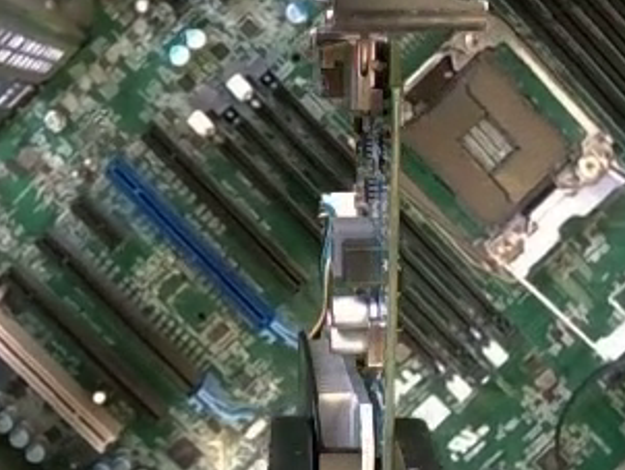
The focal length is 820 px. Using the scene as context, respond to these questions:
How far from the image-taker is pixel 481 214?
335 millimetres

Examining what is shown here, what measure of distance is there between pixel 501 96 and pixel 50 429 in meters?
0.233

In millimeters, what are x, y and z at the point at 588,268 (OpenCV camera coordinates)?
(115, 14, 343)

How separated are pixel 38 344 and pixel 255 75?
144 millimetres

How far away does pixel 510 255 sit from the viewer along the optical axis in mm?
333

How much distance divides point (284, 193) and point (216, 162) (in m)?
0.031

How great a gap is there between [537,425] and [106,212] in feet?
0.663

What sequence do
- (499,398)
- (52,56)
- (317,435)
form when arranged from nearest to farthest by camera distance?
(317,435)
(52,56)
(499,398)

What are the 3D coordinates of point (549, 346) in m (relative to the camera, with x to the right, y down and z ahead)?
(0.099, 0.047, 0.346)

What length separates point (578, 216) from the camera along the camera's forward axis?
33.1cm

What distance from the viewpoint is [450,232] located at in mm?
335

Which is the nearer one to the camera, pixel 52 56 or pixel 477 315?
pixel 52 56

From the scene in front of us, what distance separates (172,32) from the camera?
32.5cm

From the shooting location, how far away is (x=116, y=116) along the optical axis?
1.079ft

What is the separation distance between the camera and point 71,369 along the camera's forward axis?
33.9 centimetres

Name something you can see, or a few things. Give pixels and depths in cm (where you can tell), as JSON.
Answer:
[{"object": "motherboard", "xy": [42, 189], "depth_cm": 33.2}, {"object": "CPU socket", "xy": [495, 137], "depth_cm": 33.4}, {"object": "gpu", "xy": [381, 232]}]

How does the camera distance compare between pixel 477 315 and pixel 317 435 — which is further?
pixel 477 315

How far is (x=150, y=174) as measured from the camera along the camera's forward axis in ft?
1.088
